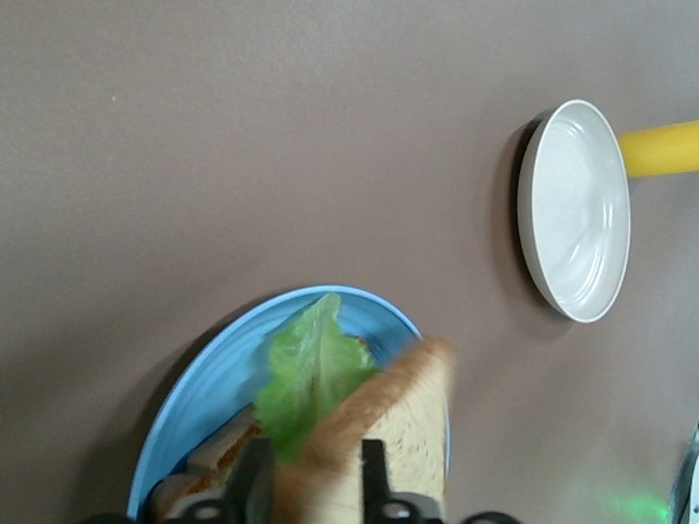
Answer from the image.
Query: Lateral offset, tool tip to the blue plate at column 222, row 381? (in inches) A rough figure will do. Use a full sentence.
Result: The arm's lateral step to align the jaws with the blue plate at column 222, row 381 is 2 in left.
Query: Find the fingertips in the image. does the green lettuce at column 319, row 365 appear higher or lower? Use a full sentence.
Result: The green lettuce at column 319, row 365 is higher in the image.
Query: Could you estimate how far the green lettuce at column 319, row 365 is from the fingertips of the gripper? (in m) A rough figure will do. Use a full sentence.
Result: The straight-line distance between the gripper tips and the green lettuce at column 319, row 365 is 0.10 m.
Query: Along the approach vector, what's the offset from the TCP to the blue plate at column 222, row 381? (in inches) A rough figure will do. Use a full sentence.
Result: To be level with the blue plate at column 222, row 381, the gripper must still advance 4 in.
